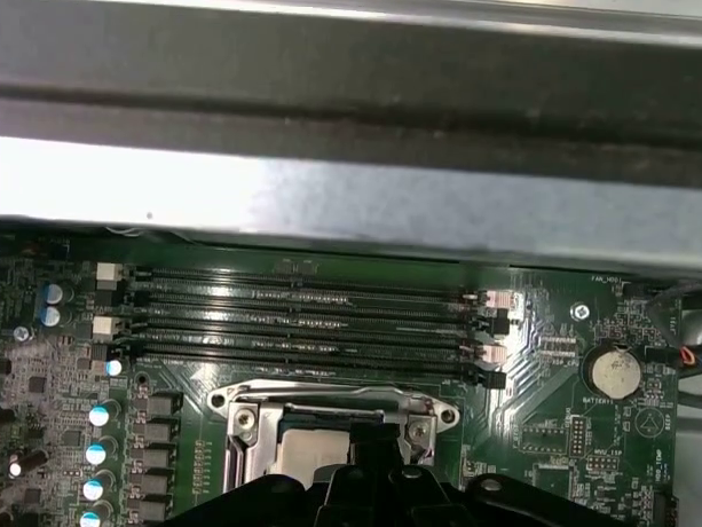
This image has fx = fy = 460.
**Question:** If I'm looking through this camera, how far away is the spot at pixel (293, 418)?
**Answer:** 18.0 centimetres

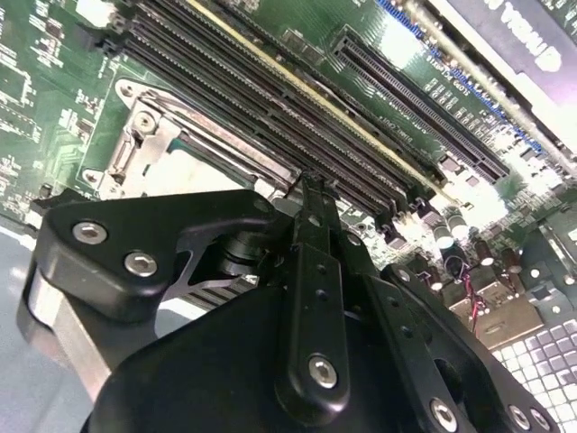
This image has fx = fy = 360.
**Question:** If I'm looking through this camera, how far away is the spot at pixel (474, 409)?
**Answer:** 8.1 centimetres

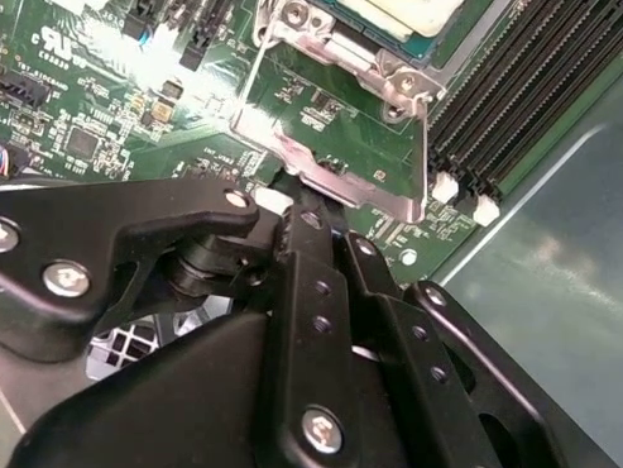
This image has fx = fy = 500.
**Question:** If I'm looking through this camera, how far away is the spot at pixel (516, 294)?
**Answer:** 22.8 centimetres

